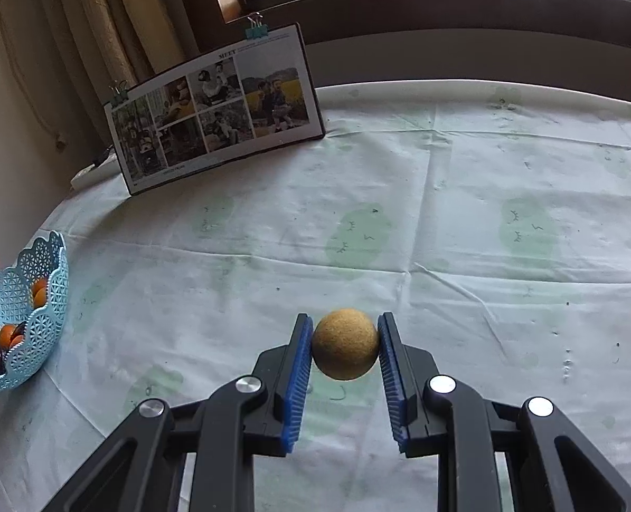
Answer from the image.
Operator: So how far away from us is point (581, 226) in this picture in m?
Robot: 0.174 m.
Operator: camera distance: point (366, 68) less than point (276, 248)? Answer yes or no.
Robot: No.
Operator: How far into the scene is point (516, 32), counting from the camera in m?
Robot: 0.436 m.
